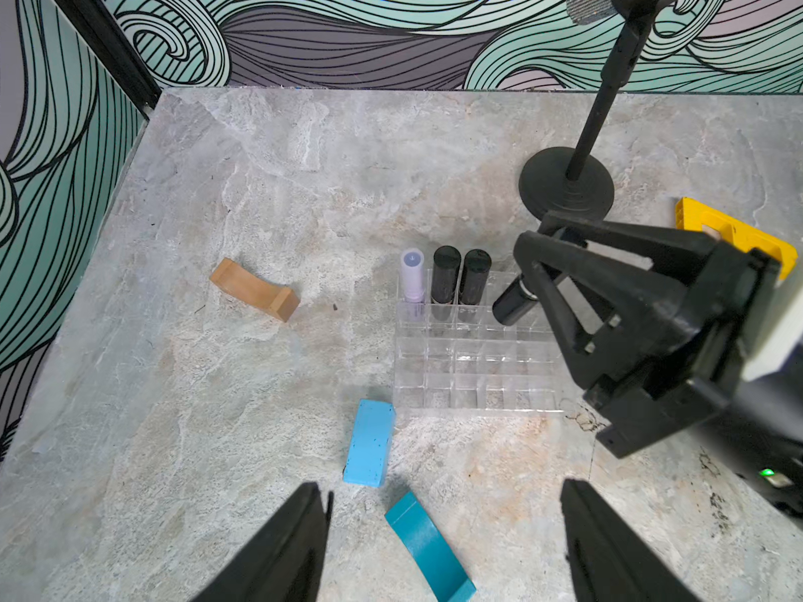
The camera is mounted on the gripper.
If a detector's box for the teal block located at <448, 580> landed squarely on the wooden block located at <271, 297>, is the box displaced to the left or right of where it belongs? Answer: left
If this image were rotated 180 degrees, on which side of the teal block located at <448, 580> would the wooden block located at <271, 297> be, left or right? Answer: right
